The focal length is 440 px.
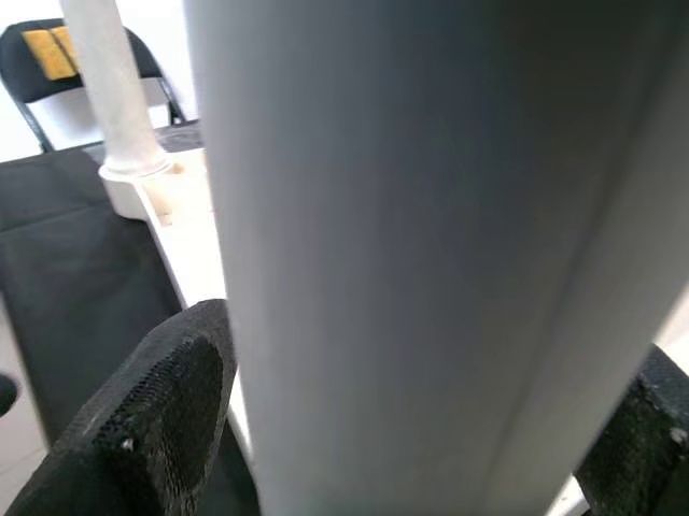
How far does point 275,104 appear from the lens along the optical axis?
0.046 metres

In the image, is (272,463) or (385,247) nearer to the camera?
(385,247)

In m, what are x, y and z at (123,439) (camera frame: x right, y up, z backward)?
(-0.029, -0.024, -0.057)

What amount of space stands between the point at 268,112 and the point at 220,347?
4.8 centimetres

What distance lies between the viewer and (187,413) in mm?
68

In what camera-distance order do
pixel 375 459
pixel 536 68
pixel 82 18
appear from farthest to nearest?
1. pixel 82 18
2. pixel 375 459
3. pixel 536 68

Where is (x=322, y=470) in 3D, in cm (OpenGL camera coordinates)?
(-0.4, -3.2, -6.5)

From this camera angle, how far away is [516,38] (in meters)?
0.038

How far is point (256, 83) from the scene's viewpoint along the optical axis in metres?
0.047

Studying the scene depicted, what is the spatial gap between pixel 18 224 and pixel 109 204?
0.077 meters

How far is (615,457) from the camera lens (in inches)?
2.63

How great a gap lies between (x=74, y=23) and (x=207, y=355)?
0.353m

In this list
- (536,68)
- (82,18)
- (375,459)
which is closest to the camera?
(536,68)

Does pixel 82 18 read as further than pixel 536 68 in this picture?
Yes

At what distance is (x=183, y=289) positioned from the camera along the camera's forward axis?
285 mm

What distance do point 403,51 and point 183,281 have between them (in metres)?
0.284

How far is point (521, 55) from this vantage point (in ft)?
0.127

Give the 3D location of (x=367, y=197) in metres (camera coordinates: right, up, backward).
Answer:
(0.002, 0.006, -0.046)

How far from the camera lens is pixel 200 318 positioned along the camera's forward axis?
3.14 inches

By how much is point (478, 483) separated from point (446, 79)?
2.14 inches

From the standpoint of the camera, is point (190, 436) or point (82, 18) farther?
point (82, 18)

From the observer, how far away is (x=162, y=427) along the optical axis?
62 millimetres
